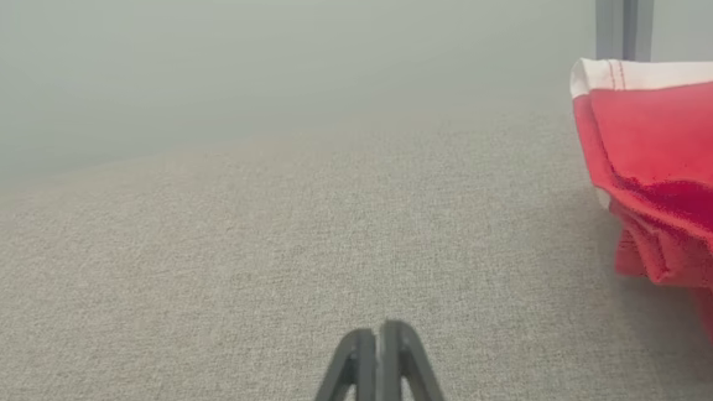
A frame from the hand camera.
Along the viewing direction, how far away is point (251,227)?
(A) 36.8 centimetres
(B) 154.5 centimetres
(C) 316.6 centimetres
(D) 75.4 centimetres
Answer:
(A)
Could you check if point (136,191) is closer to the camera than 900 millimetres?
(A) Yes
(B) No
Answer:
(A)
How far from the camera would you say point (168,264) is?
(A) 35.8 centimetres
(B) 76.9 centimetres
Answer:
(A)
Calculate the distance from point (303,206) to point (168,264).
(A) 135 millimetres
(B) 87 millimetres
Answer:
(B)
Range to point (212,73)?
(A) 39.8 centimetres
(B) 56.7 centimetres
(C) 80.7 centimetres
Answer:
(C)
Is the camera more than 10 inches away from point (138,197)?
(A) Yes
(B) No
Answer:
(A)
